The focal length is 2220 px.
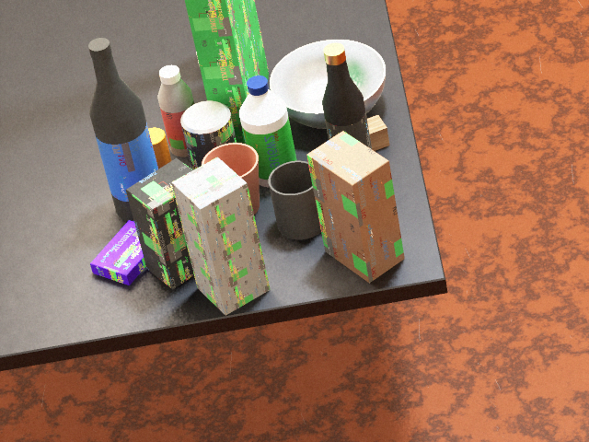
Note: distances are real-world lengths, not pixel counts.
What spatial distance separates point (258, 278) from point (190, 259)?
112 millimetres

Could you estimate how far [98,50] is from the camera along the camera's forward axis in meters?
3.085

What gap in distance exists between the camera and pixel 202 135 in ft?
10.594

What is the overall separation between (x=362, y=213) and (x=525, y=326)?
3.299 feet

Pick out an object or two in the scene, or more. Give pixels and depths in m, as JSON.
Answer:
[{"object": "box", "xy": [121, 257], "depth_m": 3.183}]

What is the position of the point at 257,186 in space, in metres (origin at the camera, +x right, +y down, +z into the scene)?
(-0.054, -0.050, 3.212)

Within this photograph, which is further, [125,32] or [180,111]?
[125,32]

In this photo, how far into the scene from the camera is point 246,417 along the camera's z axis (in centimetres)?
388.5

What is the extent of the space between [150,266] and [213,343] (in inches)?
34.66

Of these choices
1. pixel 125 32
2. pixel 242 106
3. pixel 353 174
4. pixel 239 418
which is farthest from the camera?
pixel 239 418

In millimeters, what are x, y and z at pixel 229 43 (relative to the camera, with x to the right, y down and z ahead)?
(-94, -255, 3206)

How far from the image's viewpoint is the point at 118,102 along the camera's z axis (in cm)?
313.5

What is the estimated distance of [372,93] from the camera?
330.1 centimetres

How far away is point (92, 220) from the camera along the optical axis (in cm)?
328.4

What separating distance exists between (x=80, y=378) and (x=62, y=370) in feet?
0.146

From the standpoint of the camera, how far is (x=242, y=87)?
326.0 cm

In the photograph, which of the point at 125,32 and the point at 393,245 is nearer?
the point at 393,245

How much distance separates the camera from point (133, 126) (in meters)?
3.158
